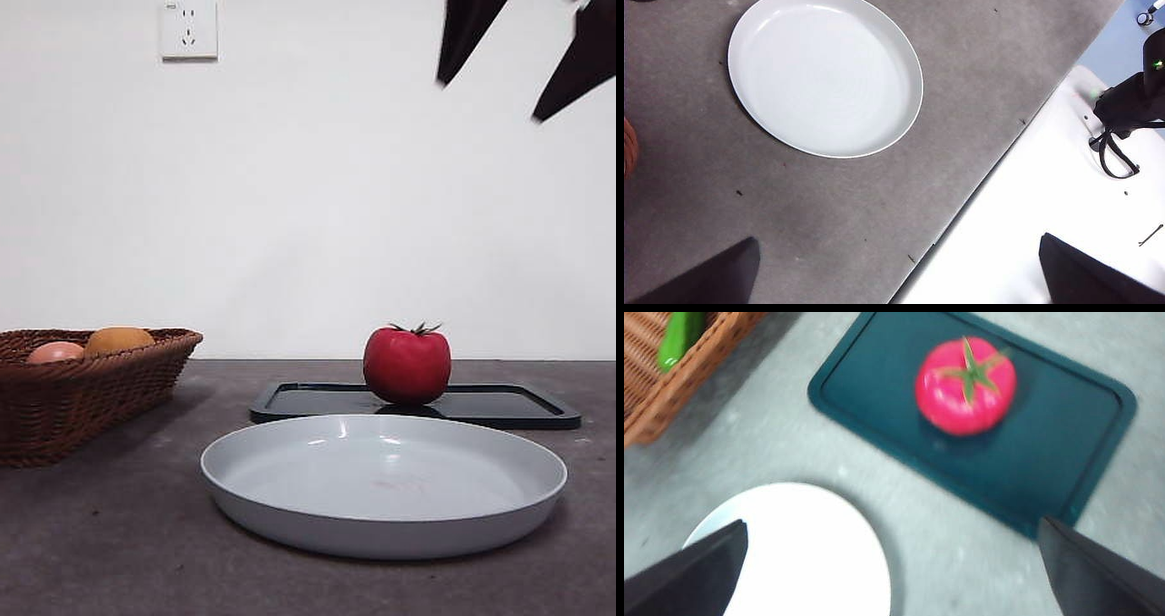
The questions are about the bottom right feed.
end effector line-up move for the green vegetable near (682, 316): left by 0.200 metres and up by 0.033 metres
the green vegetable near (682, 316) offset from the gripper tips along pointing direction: 0.299 metres
